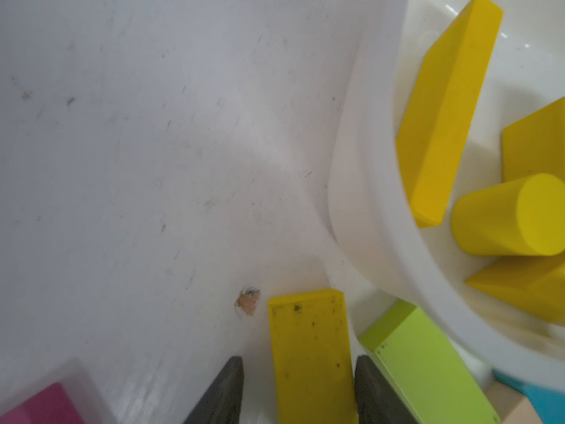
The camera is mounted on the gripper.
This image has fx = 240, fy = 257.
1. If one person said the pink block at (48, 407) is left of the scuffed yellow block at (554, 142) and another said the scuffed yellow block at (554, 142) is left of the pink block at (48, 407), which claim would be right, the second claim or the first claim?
the first claim
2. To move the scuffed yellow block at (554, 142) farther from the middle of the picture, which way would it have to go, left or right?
right
